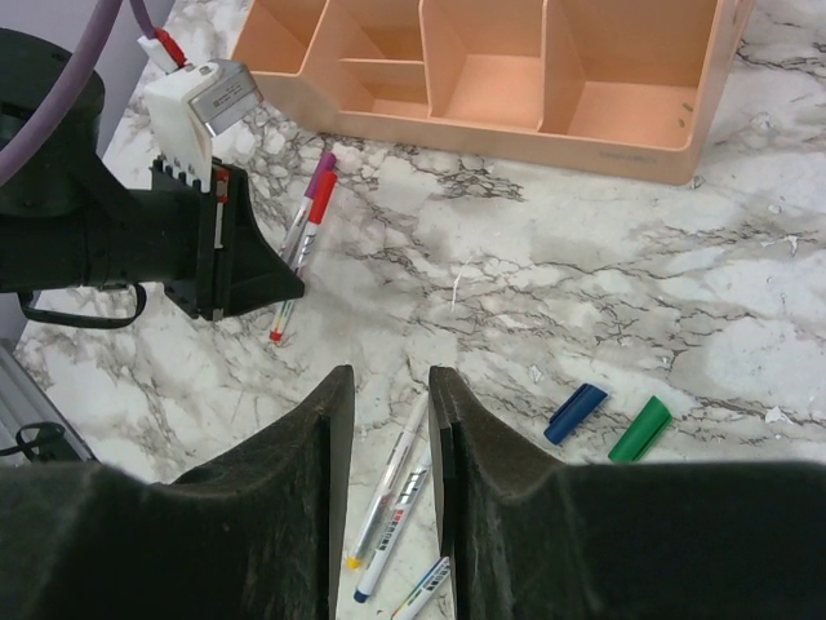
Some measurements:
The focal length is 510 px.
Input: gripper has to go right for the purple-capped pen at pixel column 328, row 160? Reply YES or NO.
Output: NO
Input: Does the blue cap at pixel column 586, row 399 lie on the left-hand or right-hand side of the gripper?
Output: Right
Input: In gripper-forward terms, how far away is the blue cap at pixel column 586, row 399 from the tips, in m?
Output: 0.060 m
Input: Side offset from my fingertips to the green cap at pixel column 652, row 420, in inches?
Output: 5.2 in right
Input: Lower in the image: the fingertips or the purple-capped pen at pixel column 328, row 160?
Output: The fingertips
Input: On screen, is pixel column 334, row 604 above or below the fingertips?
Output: Below
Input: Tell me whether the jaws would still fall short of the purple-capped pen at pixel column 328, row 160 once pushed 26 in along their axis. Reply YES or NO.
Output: NO
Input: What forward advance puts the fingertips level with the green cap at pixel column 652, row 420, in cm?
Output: 4.3 cm
